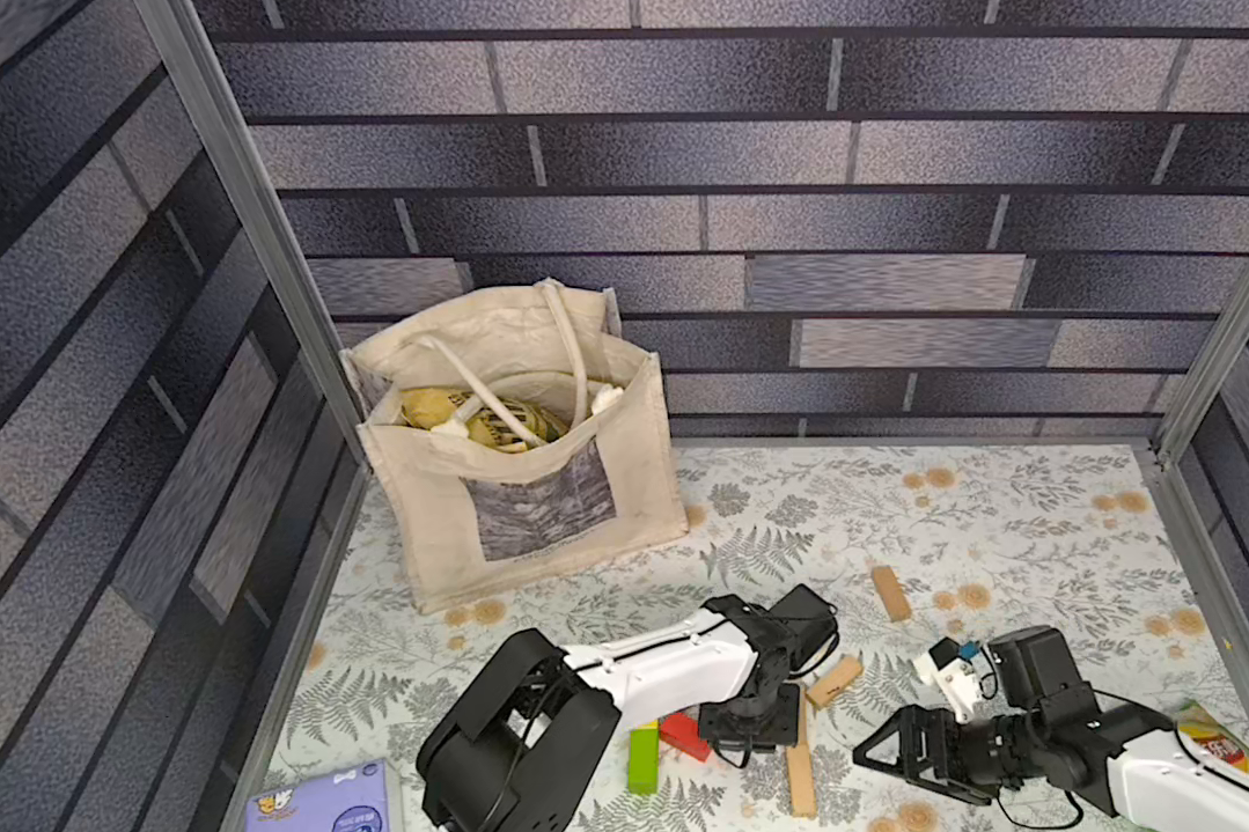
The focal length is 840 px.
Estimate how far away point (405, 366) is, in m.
0.958
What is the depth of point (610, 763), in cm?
92.8
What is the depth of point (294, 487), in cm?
107.8
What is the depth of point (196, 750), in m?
0.878
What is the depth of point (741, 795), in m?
0.904
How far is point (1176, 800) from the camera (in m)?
0.570
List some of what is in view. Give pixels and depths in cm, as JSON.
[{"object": "beige canvas tote bag", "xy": [513, 434], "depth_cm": 91.5}, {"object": "yellow items inside bag", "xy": [425, 409], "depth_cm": 92.3}]
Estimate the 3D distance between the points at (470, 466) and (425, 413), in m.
0.115
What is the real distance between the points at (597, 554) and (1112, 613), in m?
0.660
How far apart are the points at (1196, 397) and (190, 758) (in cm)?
132.7
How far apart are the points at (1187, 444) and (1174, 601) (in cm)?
30.6
